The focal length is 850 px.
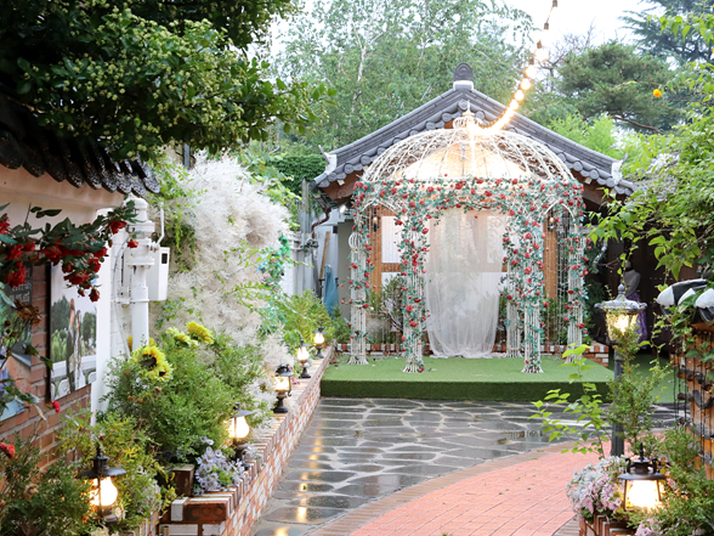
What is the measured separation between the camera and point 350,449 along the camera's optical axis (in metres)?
10.5

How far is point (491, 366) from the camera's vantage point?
15379mm

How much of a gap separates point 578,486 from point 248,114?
3670 millimetres

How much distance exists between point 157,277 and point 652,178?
4515 millimetres

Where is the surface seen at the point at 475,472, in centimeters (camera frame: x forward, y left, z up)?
(946, -132, -226)

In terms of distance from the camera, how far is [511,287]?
15172mm

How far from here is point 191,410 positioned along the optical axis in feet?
21.2

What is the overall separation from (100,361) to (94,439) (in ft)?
5.80

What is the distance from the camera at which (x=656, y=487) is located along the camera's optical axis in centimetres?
510

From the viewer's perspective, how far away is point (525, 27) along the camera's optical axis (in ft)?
112

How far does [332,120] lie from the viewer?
30.5 m

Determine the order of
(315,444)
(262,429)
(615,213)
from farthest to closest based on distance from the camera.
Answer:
1. (315,444)
2. (262,429)
3. (615,213)

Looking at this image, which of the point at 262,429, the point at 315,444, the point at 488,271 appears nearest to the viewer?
the point at 262,429

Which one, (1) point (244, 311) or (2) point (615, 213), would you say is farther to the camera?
(1) point (244, 311)

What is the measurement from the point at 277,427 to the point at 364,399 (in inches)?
197

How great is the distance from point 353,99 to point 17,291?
89.2 feet

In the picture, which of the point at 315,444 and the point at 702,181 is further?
the point at 315,444

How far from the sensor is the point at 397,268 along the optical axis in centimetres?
1785

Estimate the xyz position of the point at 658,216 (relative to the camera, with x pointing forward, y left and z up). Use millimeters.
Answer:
(5367, -1938, 327)

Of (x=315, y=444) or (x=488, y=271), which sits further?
(x=488, y=271)

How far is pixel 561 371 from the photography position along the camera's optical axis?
1479cm

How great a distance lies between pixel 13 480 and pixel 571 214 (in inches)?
512

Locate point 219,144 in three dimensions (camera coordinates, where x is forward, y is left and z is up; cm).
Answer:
(461, 74, 67)
